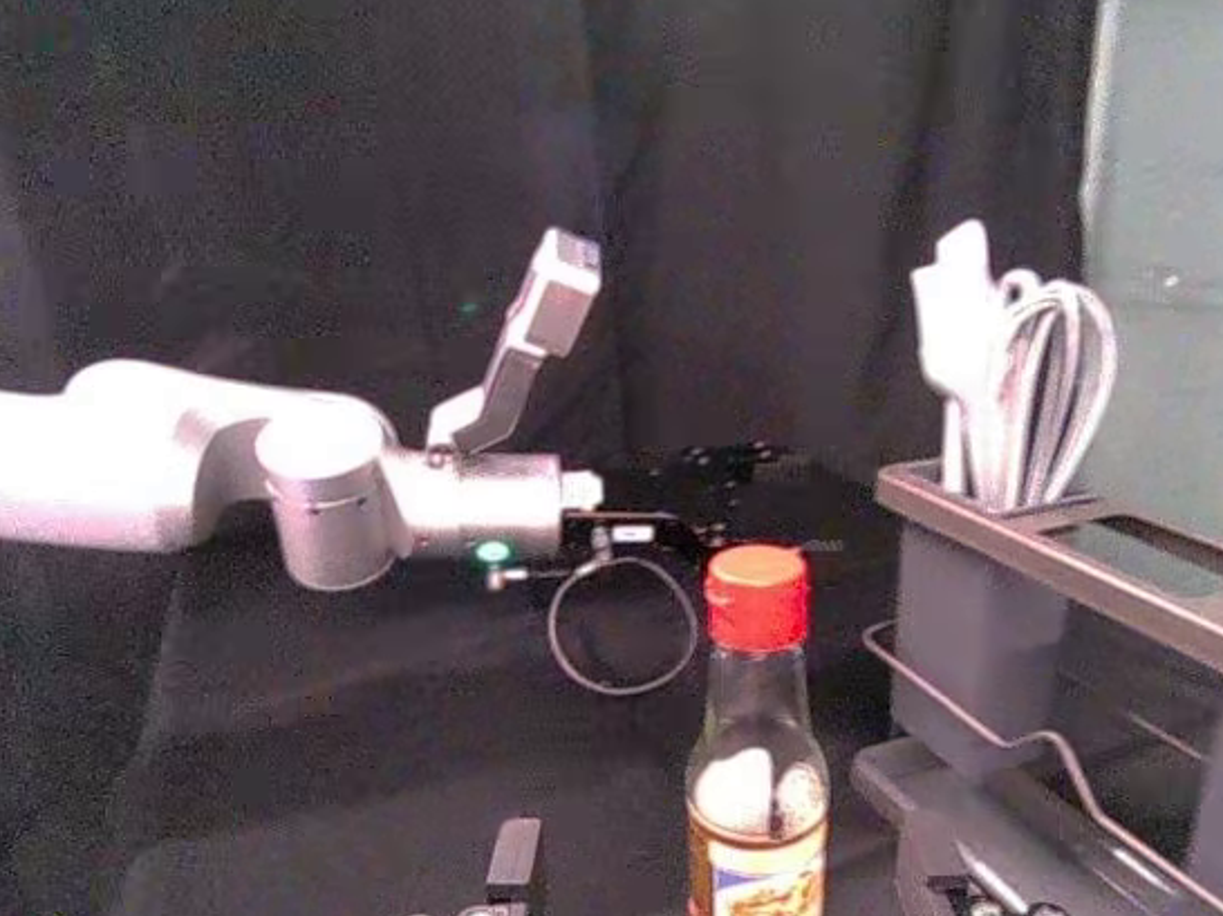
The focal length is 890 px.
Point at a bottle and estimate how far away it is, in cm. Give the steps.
Pixel: (755, 879)
Opposite edges: (686, 781), (827, 781)
Size in pixels = 827 - 686 = 141 px
True size ≈ 4.4 cm
Distance = focal length × true size / size in pixels = 890 × 4.4 / 141 = 27.8 cm
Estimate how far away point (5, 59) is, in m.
0.679
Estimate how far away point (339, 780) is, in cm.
44.8
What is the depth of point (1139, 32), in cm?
82.8
